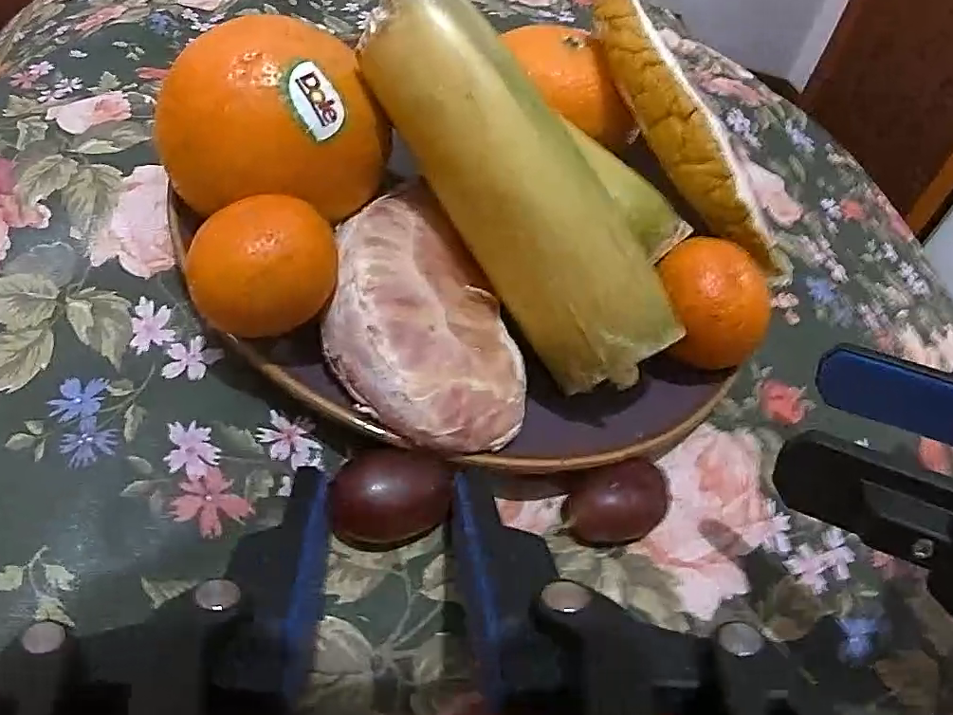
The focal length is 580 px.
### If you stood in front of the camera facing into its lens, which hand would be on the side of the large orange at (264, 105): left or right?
Right.

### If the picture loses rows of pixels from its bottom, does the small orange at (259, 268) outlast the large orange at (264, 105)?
No.

